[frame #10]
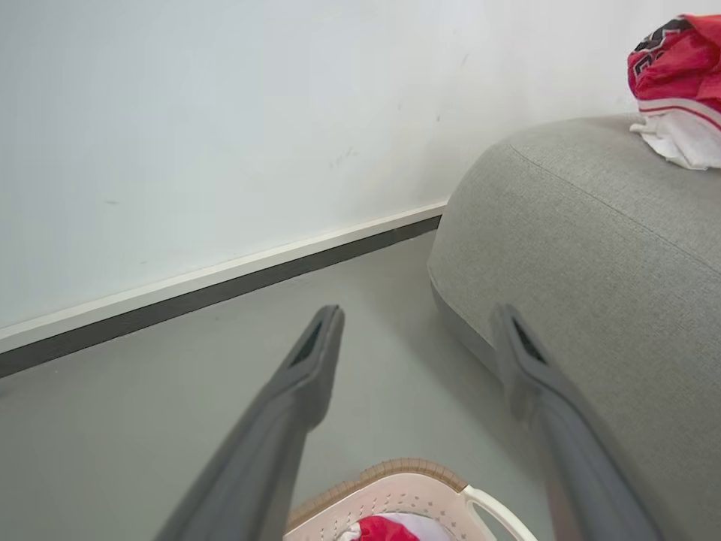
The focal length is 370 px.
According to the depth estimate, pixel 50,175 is 39 centimetres from the camera.
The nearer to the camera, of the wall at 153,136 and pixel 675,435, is pixel 675,435.
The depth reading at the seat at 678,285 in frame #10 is 28 centimetres.
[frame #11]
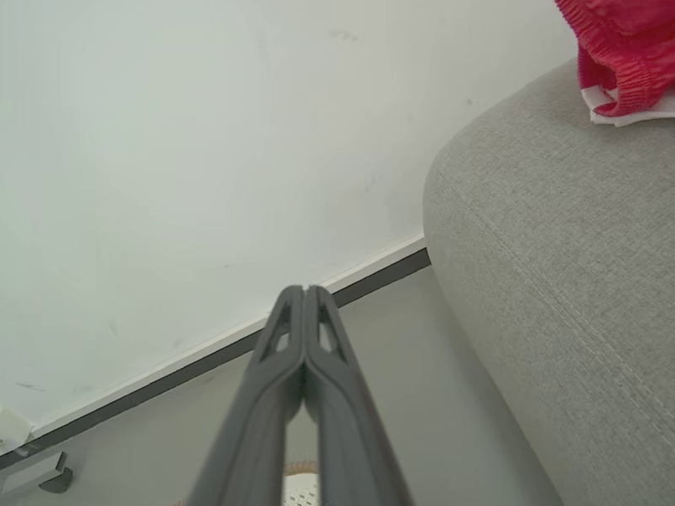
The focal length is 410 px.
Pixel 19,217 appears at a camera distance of 62 centimetres.
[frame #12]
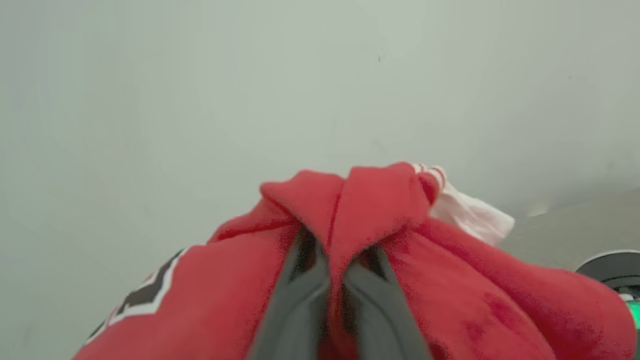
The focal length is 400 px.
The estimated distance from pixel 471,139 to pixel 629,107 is 57 centimetres.
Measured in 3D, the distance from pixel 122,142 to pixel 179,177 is 10 centimetres.
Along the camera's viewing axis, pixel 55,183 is 56 centimetres out.
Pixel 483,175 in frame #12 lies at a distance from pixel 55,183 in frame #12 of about 84 centimetres.
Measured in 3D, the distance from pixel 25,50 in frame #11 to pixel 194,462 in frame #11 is 69 centimetres.
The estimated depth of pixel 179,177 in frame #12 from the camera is 63 centimetres.
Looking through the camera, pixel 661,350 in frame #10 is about 28 centimetres away.
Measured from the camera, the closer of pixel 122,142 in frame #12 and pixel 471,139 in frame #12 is pixel 122,142 in frame #12.
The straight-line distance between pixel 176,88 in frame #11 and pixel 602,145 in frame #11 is 52 centimetres.
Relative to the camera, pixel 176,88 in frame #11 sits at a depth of 57 centimetres.
